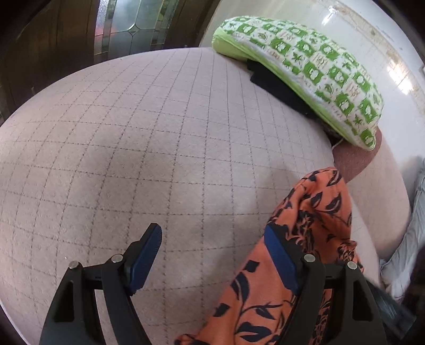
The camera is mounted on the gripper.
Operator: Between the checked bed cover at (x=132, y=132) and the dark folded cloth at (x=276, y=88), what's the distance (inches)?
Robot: 14.7 in
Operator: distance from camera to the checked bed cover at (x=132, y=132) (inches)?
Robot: 7.3 in
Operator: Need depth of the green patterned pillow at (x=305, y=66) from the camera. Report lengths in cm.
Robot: 26.1 cm
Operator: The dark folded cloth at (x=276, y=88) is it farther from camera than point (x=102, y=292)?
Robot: yes
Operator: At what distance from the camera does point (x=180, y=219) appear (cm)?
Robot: 15.6 cm
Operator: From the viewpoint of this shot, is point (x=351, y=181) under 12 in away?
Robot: no
